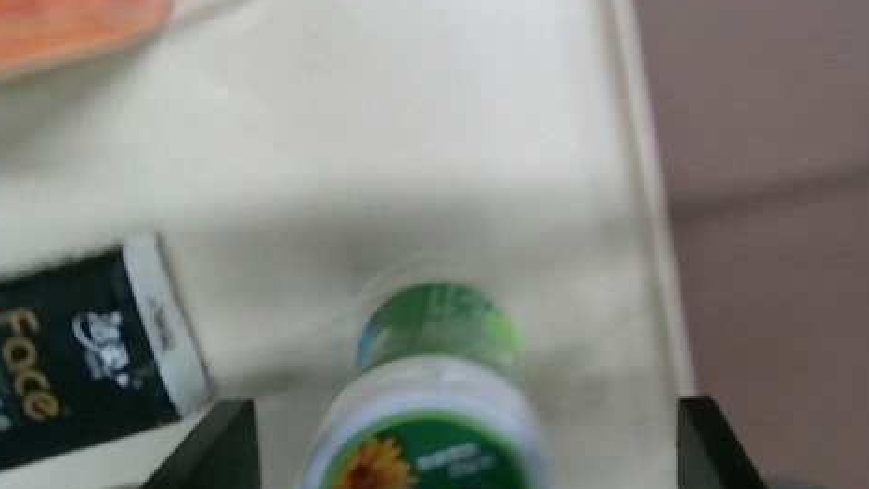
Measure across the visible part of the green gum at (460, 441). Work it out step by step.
Physical span ≈ 4.9 cm
Edge pixels: (314, 441), (541, 441)
Apparent span = 541 - 314 = 227 px
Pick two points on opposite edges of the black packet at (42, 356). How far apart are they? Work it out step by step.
Physical span ≈ 5.3 cm
Edge pixels: (20, 276), (70, 453)
Apparent span = sqrt((70 - 20)^2 + (453 - 276)^2) = 184 px
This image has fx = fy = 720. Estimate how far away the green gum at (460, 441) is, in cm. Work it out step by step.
Depth = focal length * physical span / apparent span = 720 * 4.9 / 227 = 15.5 cm
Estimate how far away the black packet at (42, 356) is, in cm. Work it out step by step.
Depth = focal length * physical span / apparent span = 720 * 5.3 / 184 = 20.7 cm
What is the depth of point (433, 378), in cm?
15.7
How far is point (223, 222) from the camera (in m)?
0.224
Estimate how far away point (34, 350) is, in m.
0.197
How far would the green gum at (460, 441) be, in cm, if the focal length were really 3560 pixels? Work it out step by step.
Depth = focal length * physical span / apparent span = 3560 * 4.9 / 227 = 76.8 cm
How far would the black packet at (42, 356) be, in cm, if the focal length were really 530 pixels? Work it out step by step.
Depth = focal length * physical span / apparent span = 530 * 5.3 / 184 = 15.3 cm
